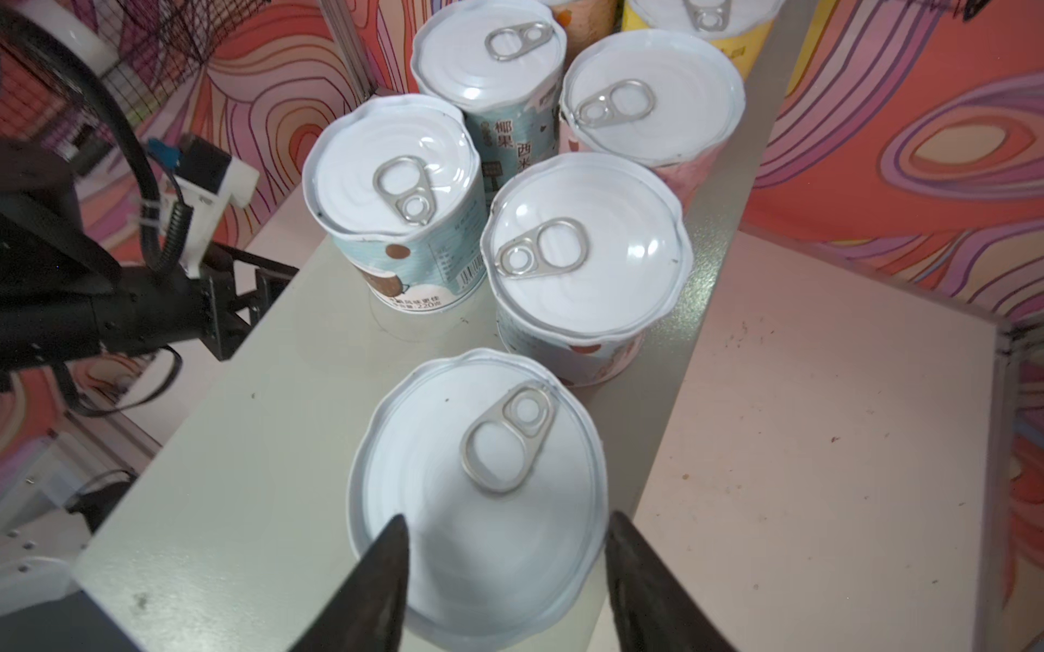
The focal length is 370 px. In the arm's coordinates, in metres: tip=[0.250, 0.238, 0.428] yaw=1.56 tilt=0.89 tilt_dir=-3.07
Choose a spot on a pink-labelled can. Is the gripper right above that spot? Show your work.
Pink-labelled can: pixel (654, 100)
Spot straight below the gripper: (496, 533)
Error right in the image: about 0.066 m
Error up in the image: about 0.153 m
Image right, in the arm's axes = (cos(yaw), sin(yaw)) = (cos(1.56), sin(1.56)) = (0.011, 1.000)
Image up, in the arm's axes = (-sin(yaw), cos(yaw)) = (-1.000, 0.011)
Move = error right * image right + error up * image up = 0.066 * (0.011, 1.000) + 0.153 * (-1.000, 0.011) = (-0.152, 0.068) m
Target = tip + move = (0.250, 0.238) + (-0.152, 0.068) = (0.098, 0.306) m
Length of the move = sqrt((-0.152)^2 + 0.068^2) = 0.167 m
Lined up (within 0.02 m)? 0.167 >= 0.02, so no
